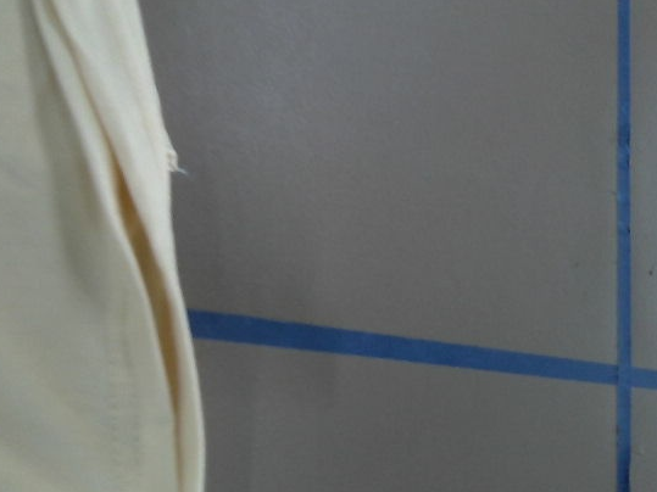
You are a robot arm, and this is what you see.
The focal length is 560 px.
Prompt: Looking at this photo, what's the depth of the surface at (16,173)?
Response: 17.8 cm.

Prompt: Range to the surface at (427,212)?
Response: 25.0 cm.

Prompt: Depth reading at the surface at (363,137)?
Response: 24.1 cm.

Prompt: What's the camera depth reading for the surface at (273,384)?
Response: 21.0 cm.

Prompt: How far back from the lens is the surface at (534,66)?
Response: 29.1 cm.

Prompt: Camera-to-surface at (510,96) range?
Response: 28.1 cm.

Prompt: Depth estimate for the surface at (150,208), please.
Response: 18.7 cm.

